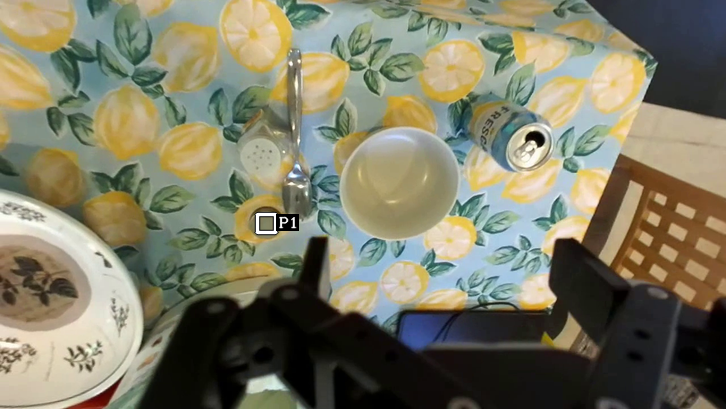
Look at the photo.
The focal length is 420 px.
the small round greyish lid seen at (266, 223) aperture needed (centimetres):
4.6
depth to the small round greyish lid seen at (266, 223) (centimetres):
54.6
